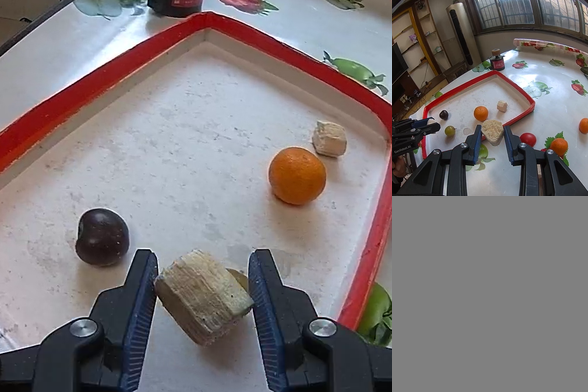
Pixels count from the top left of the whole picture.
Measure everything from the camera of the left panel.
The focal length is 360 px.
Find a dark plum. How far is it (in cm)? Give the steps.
Pixel: (102, 236)
Opposite edges: (98, 267), (107, 209)
Size in the image = sqrt((107 - 98)^2 + (267 - 209)^2) = 59 px
Real size: about 2.8 cm
Depth = focal length * real size / size in the image = 360 * 2.8 / 59 = 17.1 cm
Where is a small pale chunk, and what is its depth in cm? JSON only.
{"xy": [328, 139], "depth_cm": 23.7}
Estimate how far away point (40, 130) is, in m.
0.203
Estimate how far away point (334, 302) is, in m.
0.182
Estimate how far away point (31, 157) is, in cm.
20.2
